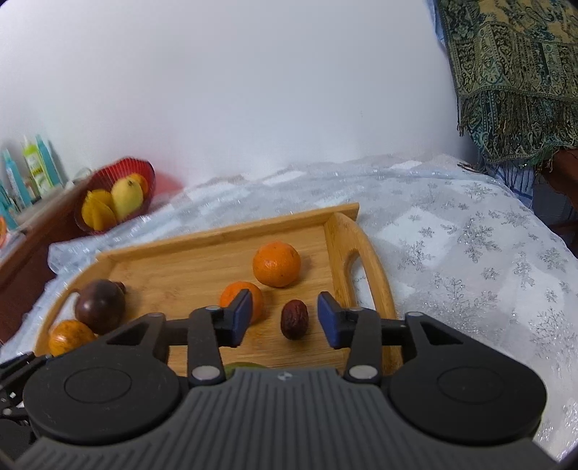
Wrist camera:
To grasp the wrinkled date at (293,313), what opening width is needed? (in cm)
2.0 centimetres
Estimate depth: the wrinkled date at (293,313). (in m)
0.189 metres
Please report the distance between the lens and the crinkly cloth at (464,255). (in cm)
22.7 centimetres
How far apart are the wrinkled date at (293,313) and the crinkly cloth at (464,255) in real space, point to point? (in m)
0.181 metres
